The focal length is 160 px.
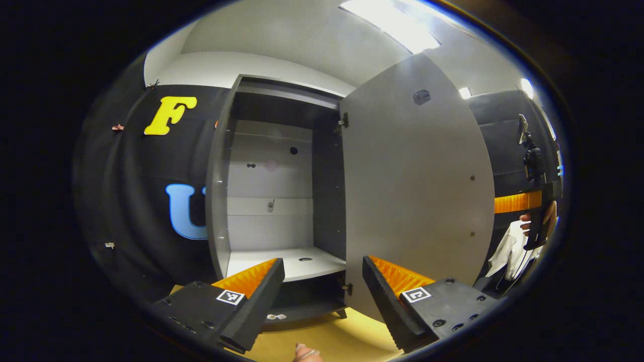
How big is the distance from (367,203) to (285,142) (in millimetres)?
461

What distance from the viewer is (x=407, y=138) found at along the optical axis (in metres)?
0.274

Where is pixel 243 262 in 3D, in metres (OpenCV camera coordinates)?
(-0.241, 0.285, 0.409)

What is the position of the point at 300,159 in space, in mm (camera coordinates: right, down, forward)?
(-84, -114, 677)

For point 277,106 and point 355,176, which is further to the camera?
point 277,106

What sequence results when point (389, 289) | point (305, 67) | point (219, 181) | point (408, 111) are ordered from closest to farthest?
point (389, 289) < point (408, 111) < point (219, 181) < point (305, 67)

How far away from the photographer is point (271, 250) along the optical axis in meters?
0.563

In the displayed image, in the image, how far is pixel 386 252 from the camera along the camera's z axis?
302mm

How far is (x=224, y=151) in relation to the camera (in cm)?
40.5

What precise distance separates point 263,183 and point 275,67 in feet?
6.026

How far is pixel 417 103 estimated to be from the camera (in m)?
0.241

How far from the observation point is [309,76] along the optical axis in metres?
1.609

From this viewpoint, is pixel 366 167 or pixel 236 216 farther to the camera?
pixel 236 216

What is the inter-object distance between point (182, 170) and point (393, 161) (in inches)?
33.47

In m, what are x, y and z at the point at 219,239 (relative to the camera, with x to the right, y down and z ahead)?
(-0.247, 0.158, 0.317)

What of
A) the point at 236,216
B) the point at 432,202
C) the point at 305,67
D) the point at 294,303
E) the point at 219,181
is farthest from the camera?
the point at 305,67

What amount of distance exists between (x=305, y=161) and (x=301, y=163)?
2.3 centimetres

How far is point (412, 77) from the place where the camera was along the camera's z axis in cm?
23.5

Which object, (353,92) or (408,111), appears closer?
(408,111)

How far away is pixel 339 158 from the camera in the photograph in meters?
0.496

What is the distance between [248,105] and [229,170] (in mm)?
278

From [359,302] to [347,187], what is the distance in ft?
1.300

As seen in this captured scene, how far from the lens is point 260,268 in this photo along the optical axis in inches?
4.63
